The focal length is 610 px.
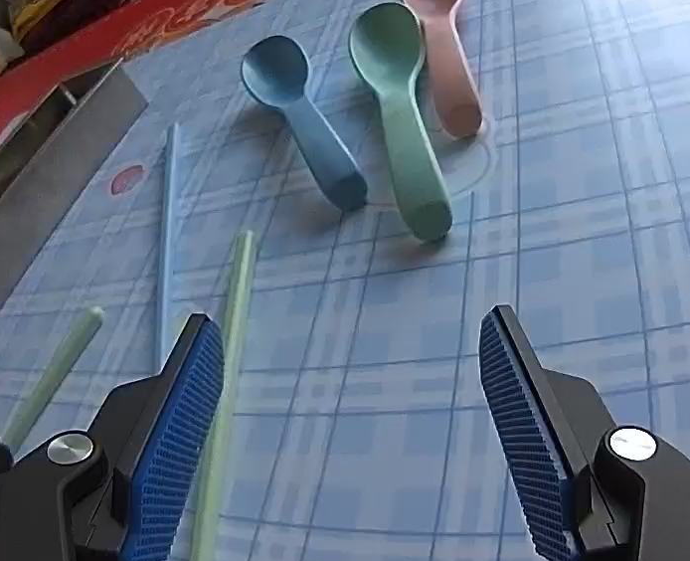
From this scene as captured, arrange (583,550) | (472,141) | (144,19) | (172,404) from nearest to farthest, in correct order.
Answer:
1. (583,550)
2. (172,404)
3. (472,141)
4. (144,19)

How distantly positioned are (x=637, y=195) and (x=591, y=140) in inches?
1.24

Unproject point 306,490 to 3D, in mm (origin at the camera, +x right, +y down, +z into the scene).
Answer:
(-10, 58, 162)

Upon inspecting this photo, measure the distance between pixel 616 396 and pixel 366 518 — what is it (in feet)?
0.224

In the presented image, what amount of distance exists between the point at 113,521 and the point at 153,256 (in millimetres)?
213

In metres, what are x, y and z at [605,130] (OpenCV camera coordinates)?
(0.089, -0.048, 0.190)

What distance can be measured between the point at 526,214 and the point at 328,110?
0.130 metres

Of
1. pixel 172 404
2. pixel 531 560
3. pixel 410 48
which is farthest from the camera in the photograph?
pixel 410 48

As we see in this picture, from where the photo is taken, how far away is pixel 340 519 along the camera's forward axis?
0.498 ft

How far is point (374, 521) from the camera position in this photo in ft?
0.482

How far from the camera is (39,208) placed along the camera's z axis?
1.088ft

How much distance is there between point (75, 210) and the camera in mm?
347

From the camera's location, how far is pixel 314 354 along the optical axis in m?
0.191

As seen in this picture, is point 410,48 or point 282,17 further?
point 282,17

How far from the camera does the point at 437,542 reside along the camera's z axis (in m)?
0.136

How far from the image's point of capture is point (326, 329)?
19.6 centimetres

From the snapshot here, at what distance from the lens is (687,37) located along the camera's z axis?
196 mm

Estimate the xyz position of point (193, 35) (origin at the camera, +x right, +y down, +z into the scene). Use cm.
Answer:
(-12.4, -19.6, 46.0)

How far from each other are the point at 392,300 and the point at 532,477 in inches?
4.57

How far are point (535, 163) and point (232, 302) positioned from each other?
11.5 cm

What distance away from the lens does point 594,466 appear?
0.070 meters

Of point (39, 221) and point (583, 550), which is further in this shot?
point (39, 221)

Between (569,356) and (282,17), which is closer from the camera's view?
(569,356)
